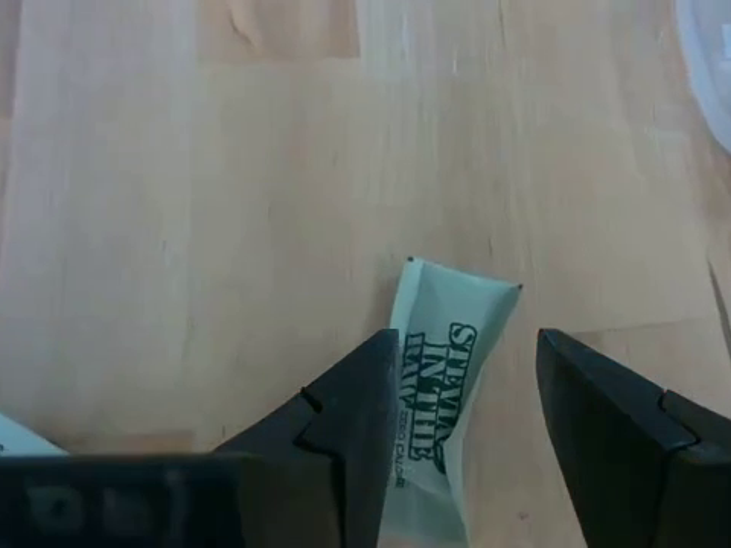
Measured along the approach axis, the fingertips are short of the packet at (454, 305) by 1cm.
